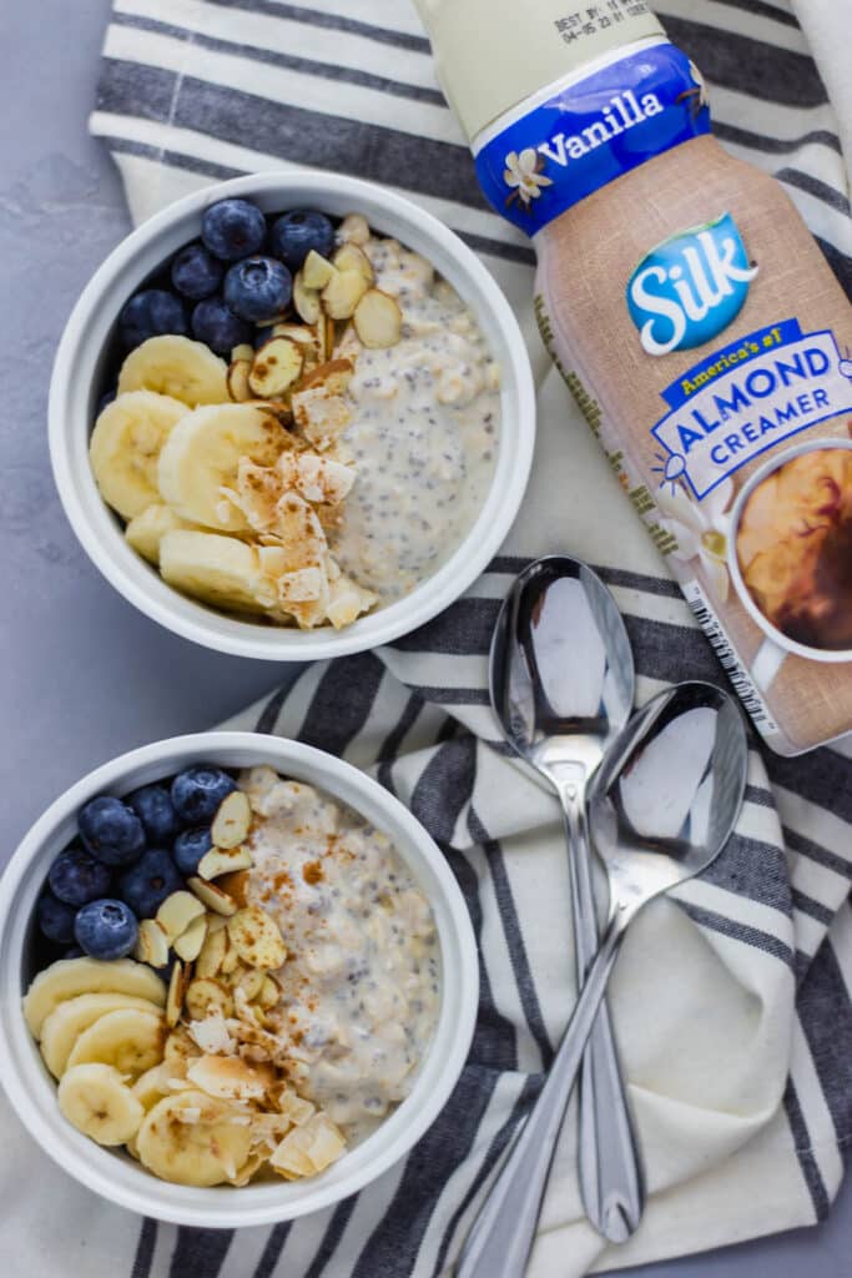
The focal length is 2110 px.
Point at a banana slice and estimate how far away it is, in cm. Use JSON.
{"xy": [89, 982], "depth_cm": 48.7}
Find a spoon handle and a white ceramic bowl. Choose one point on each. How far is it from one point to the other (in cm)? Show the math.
Spoon handle: pixel (599, 1066), depth ≈ 51.8 cm
White ceramic bowl: pixel (87, 392), depth ≈ 49.2 cm
Difference in the image plane ≈ 20.3 cm
Depth difference = 51.8 - 49.2 = 2.6 cm
Straight-line distance = sqrt(difference in the image plane^2 + depth difference^2) = sqrt(20.3^2 + 2.6^2) = 20.5 cm
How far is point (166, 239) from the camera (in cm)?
49.0
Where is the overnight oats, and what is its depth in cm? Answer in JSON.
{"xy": [297, 418], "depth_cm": 48.7}
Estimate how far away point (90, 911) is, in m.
0.482
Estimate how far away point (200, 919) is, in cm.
49.2
